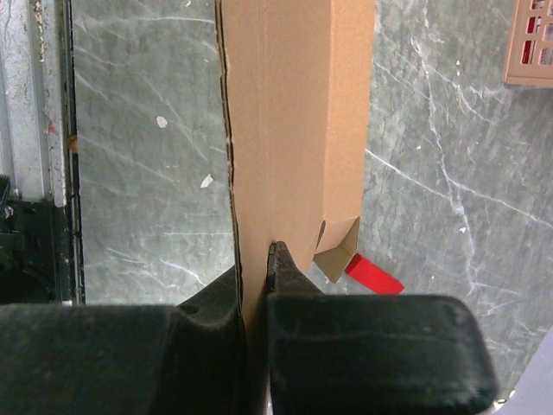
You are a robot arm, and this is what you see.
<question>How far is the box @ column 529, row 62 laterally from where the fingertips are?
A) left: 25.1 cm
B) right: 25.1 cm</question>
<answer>B</answer>
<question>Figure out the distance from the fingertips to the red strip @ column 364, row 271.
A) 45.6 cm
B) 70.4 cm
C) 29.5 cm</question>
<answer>C</answer>
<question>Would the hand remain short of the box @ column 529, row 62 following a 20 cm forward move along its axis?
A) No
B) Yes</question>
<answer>B</answer>
